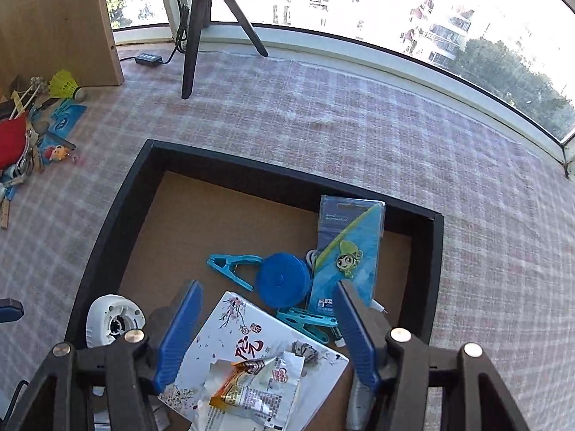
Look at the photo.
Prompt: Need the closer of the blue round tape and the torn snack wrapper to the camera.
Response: the torn snack wrapper

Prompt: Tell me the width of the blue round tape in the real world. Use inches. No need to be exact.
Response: Around 2 inches, I'd say.

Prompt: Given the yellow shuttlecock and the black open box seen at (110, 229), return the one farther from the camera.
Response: I think the yellow shuttlecock.

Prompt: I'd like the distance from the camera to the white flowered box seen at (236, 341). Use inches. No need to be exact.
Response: Somewhere near 8 inches.

